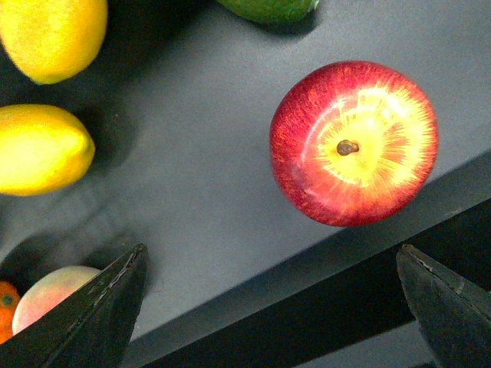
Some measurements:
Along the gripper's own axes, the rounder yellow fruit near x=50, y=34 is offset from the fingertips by 4.8 inches left, 2.3 inches up and 4.7 inches forward.
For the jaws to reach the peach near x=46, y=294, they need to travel 6.3 inches left, 4.6 inches down and 3.3 inches forward.
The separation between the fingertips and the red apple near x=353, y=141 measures 2.3 inches.
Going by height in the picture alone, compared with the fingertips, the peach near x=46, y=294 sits lower.
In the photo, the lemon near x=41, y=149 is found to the left of the gripper.
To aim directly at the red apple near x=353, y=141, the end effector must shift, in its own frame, up.
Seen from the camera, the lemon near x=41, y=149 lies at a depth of 7.7 inches.
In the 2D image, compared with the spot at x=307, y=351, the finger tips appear higher.
